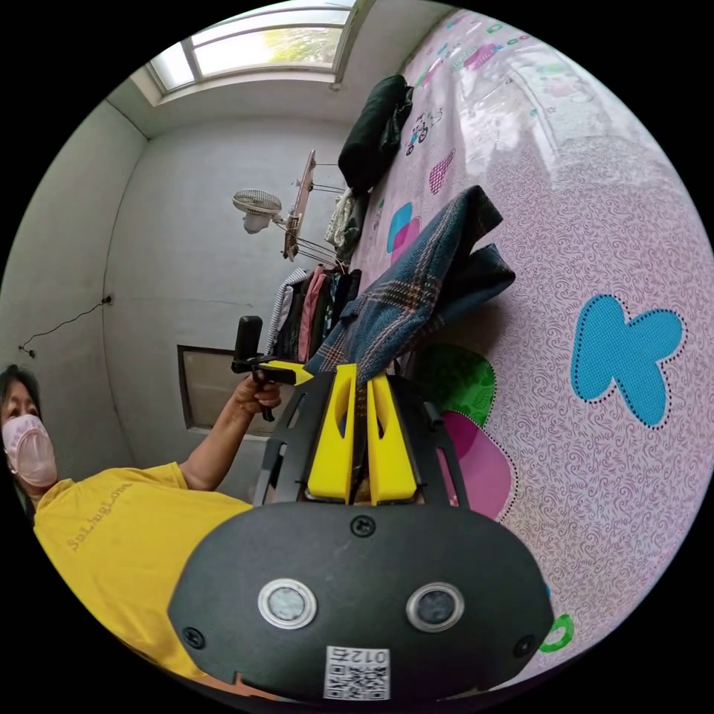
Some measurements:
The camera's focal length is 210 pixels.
Does pixel 281,520 appear deeper in the image than pixel 318,341? Write 1 for yes and 0 for no.
0
What depth does the camera see pixel 335,460 at? No need to be exact.
3 inches
Of the two, pixel 439,525 and pixel 328,463, which one is farther back?
pixel 328,463
